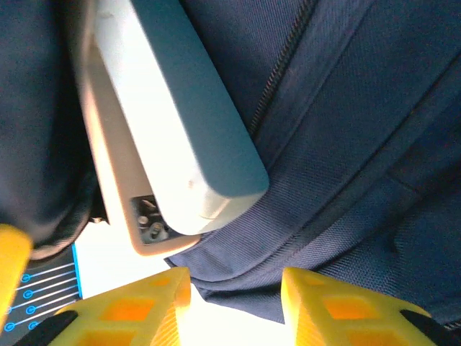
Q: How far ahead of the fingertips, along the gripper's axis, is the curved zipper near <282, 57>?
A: 1.1 inches
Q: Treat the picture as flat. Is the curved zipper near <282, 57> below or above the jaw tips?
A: above
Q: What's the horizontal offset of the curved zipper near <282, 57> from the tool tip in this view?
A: 0.6 inches right
